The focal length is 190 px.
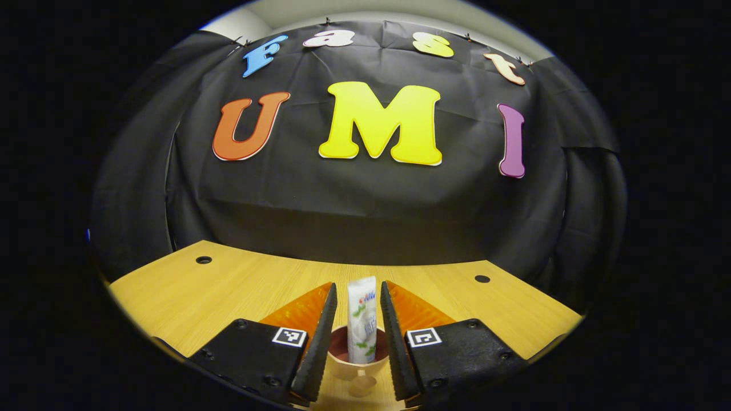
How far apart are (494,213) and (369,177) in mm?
440

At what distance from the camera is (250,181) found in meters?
0.457

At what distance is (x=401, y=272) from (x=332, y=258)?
200mm

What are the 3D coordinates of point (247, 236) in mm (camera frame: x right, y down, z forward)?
(-354, 90, 473)

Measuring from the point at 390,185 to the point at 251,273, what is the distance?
1.447ft

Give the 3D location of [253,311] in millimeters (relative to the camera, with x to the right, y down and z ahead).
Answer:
(-195, 203, 232)

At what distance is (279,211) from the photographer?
0.470m

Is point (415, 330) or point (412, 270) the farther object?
point (412, 270)

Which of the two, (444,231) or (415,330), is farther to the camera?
(444,231)

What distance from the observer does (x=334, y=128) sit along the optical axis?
457mm

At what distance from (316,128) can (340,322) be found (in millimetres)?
533

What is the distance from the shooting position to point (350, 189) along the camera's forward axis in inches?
18.73

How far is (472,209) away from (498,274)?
254 mm

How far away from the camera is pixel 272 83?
437 millimetres

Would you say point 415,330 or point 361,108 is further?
point 361,108

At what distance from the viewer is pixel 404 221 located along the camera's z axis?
0.492 metres

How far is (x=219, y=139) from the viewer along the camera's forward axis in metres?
0.435

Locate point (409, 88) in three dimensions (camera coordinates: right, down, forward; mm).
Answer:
(147, -444, 448)

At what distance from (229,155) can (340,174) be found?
14.93 inches

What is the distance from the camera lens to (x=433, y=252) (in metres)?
0.513

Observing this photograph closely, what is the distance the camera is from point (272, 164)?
0.459 meters
